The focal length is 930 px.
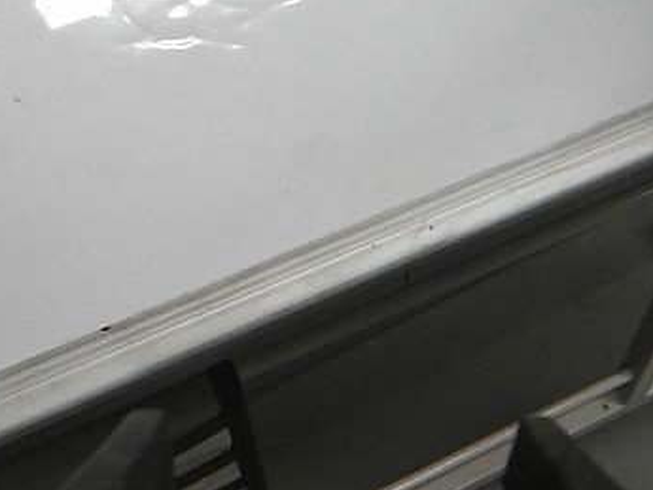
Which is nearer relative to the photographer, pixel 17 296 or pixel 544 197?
pixel 17 296

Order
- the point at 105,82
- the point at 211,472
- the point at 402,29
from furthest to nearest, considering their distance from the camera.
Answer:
the point at 211,472 > the point at 402,29 > the point at 105,82

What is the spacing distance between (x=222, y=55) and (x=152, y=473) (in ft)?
0.65

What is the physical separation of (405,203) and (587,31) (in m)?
0.09

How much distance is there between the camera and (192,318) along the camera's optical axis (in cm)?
29.8

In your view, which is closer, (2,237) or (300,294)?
(2,237)

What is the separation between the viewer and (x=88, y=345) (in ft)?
0.95

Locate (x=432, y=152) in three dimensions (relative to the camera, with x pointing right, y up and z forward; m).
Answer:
(0.036, 0.031, 0.314)

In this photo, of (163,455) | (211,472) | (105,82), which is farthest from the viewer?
(211,472)

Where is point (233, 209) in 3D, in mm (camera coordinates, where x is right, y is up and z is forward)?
(-29, 11, 295)

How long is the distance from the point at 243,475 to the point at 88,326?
22.1cm

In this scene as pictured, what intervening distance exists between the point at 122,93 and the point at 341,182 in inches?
3.00

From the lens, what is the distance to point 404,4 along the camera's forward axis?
0.30 meters

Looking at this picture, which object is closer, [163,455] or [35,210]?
[163,455]

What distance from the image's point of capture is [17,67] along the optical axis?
0.26 meters

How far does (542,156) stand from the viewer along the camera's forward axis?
328 millimetres

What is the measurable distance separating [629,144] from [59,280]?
20.2cm

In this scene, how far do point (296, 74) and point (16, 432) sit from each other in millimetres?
138

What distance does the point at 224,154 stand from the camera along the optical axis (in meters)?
0.29

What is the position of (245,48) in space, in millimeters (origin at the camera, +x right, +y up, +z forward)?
(-25, 60, 283)

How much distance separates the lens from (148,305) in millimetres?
294

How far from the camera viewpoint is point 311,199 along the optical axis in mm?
303

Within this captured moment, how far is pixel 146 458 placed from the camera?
0.323 feet
